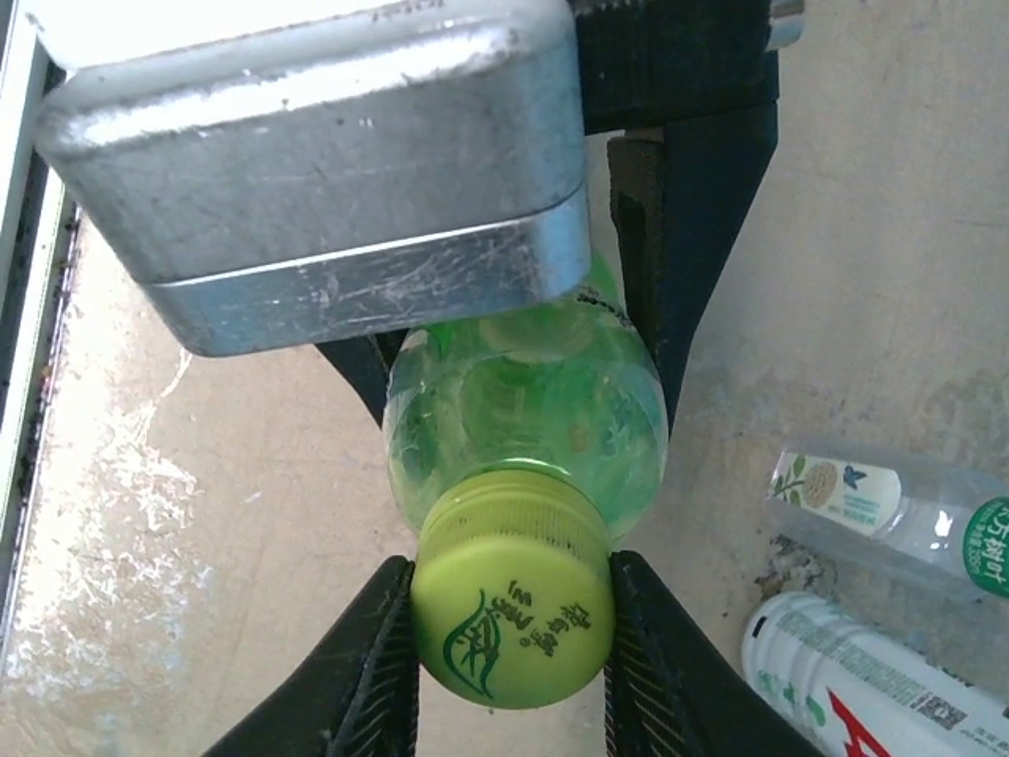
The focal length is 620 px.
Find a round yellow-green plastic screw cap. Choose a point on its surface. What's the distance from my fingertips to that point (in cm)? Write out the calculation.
Where the fingertips would meet: at (514, 585), depth ≈ 9.6 cm
Round yellow-green plastic screw cap: at (510, 592), depth ≈ 8.0 cm
Ahead = object depth − fingertip depth = 8.0 − 9.6 = -1.6 cm
Right of the fingertips ≈ -0.1 cm
Down from the fingertips ≈ -0.5 cm
Straight-line distance = √(ahead² + right² + down²) = √((-1.6)² + (-0.1)² + (-0.5)²) = 1.7 cm
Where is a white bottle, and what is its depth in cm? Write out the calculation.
Location: (912, 516)
Opposite edges: (882, 568), (911, 455)
Span in the image = √((911 − 882)² + (568 − 455)²) = 117 px
True span ≈ 5.2 cm
Distance = focal length × true span ÷ span in the image = 620 × 5.2 ÷ 117 = 27.6 cm
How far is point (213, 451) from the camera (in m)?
0.280
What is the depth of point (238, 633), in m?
0.286
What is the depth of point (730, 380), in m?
0.347
